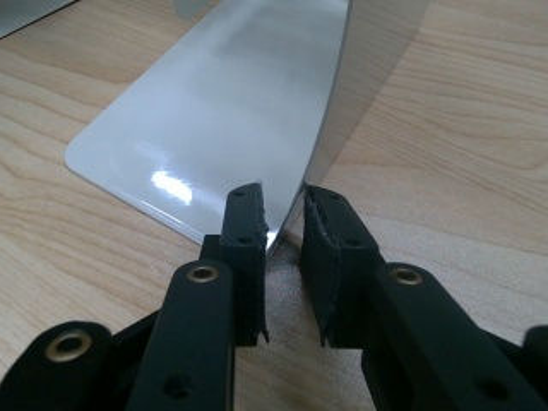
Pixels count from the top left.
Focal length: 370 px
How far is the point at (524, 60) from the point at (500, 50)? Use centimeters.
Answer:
Approximately 1 cm
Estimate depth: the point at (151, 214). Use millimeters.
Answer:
Approximately 118 mm
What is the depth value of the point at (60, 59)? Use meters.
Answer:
Approximately 0.16 m
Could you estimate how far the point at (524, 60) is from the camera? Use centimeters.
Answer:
Approximately 16 cm
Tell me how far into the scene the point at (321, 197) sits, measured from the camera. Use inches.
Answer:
Approximately 4 in
